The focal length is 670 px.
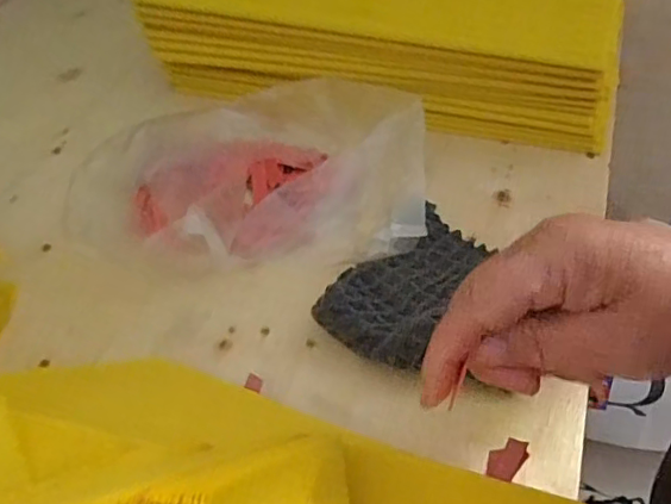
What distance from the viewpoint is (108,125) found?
0.566 meters

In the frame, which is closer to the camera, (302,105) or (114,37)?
(302,105)

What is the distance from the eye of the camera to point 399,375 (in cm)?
38.3

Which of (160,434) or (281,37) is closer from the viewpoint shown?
(160,434)

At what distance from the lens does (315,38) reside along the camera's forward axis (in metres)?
0.516

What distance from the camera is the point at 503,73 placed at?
19.24 inches

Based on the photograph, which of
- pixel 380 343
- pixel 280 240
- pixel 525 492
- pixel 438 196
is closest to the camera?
pixel 525 492

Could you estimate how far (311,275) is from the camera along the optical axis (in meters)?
0.429

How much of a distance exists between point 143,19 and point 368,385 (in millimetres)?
355

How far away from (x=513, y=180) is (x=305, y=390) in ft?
0.755

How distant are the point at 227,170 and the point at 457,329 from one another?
0.304 m

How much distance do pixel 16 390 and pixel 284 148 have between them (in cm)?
25.9

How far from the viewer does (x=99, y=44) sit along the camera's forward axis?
692 millimetres

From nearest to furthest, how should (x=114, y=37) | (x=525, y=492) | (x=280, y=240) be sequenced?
(x=525, y=492), (x=280, y=240), (x=114, y=37)

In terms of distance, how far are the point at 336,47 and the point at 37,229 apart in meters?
0.255

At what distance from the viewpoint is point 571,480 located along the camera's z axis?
0.340m

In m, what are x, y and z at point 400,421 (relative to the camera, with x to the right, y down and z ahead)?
(0.037, 0.094, 0.367)

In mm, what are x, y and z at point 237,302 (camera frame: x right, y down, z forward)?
(-61, 32, 429)

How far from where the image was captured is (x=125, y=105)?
58.5 centimetres

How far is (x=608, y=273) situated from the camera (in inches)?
8.85

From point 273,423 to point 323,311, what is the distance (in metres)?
0.093

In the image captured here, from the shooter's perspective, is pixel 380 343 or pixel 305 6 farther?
pixel 305 6

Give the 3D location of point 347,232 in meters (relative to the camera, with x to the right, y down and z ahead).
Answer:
(0.009, -0.011, 0.425)
